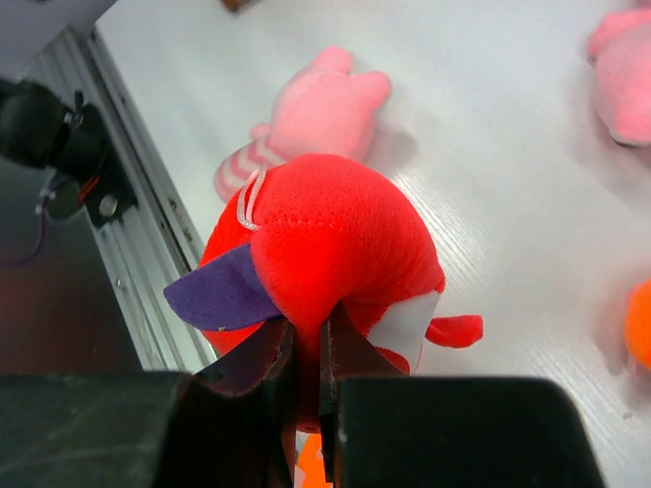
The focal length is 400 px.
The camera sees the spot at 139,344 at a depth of 459 mm.
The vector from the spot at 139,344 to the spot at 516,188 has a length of 429 mm.
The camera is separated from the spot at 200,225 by 468 mm.
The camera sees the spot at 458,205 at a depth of 367 mm.
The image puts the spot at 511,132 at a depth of 365 mm.
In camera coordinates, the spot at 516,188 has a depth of 353 mm.
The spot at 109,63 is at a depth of 605 mm.
